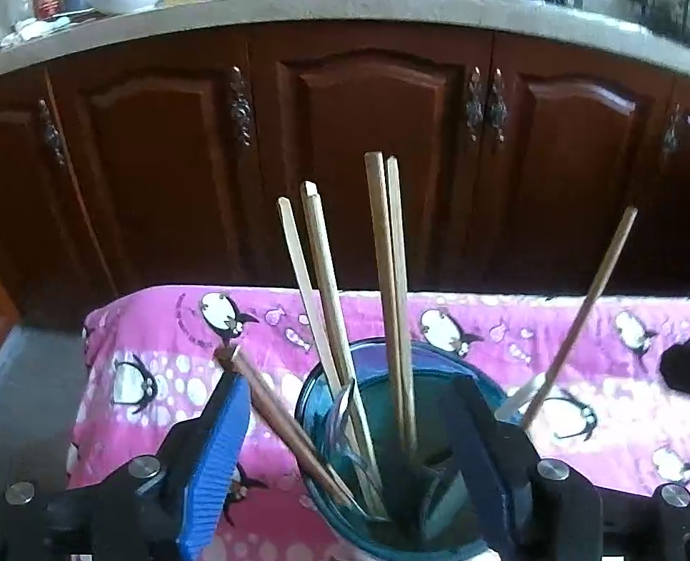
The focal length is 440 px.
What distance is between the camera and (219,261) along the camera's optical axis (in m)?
0.915

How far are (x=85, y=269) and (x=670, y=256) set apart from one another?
1444 millimetres

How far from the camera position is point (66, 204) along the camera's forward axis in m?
0.806

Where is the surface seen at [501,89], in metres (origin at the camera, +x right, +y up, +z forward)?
(0.268, 0.327, 0.672)

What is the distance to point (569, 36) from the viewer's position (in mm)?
583

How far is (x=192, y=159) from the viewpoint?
763 millimetres

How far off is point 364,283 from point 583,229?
49.9 cm

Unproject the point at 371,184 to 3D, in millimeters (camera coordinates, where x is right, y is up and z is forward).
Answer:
(13, 46, 205)

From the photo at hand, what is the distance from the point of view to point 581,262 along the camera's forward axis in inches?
35.87

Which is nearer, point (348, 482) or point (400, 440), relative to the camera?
point (348, 482)

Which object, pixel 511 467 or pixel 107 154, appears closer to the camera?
pixel 511 467

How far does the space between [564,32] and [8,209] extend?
1203 millimetres

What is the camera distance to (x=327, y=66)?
2.161 feet

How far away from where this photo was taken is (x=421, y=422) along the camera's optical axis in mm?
246

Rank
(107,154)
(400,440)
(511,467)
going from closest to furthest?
(511,467)
(400,440)
(107,154)

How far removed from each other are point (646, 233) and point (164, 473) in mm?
1081

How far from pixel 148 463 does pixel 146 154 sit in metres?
0.798

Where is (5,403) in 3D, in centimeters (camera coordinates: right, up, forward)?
(-90.9, -32.9, 88.6)

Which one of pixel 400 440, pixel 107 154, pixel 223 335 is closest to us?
pixel 400 440

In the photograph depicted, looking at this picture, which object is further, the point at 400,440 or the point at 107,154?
the point at 107,154

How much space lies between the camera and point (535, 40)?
0.609 m

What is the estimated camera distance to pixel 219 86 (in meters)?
0.673

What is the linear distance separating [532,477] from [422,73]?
0.707 m
